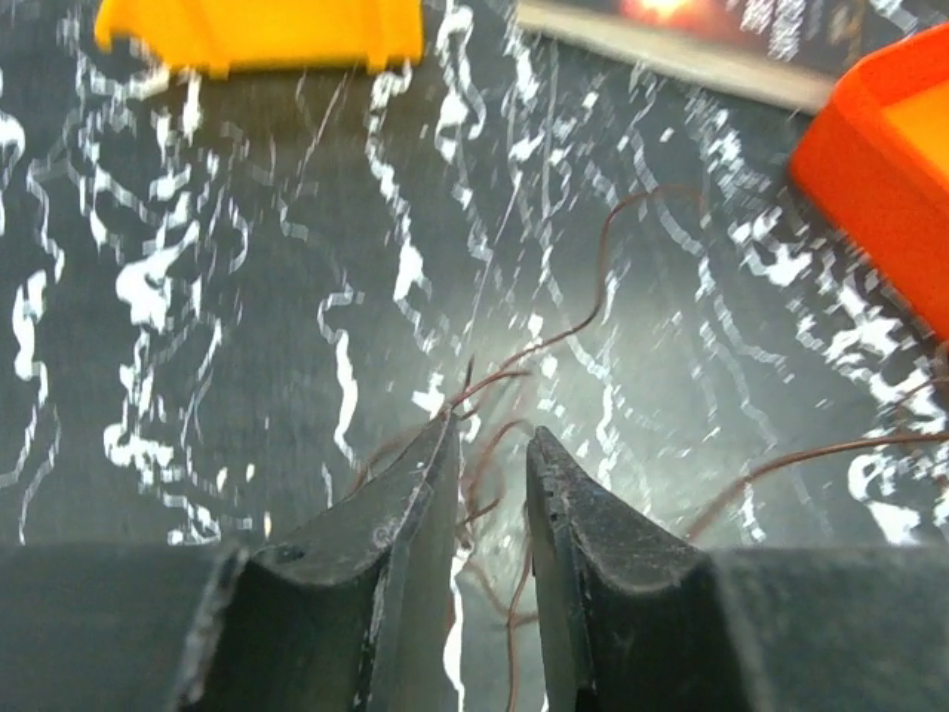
Query: Ignoring left-right and up-down, how far ahead of the fingers along the approach axis is the yellow bin at (211, 36)? Answer in centimetres.
Result: Something like 27.2 cm.
Query: Which is nearer the gripper: the orange tray at (905, 166), or the book at (765, 51)?
Result: The orange tray, it's closer.
Query: lateral offset of the yellow bin at (211, 36) from the gripper fingers? Answer in centimetres.
Result: Just about 15.3 cm to the left.
